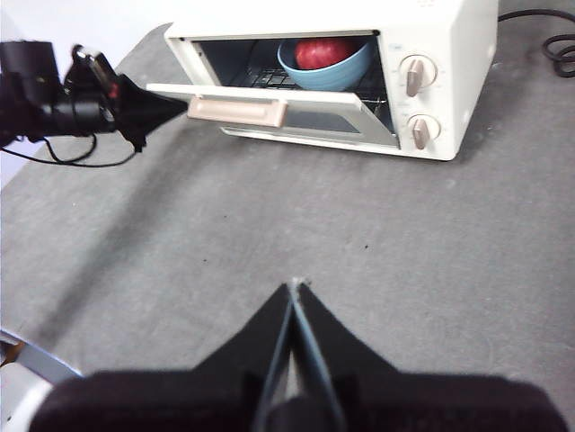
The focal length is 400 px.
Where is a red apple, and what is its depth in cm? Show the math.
Position in the image: (322, 50)
Edge pixels: (294, 55), (353, 51)
Span in pixels = sqrt((353 - 294)^2 + (55 - 51)^2) = 59 px
Actual span: about 6.8 cm
Depth = focal length * actual span / span in pixels = 400 * 6.8 / 59 = 46.1 cm
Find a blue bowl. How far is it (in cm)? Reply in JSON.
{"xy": [328, 71], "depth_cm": 44.1}
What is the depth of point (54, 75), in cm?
48.5
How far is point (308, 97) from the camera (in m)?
0.432
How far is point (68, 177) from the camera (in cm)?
77.1
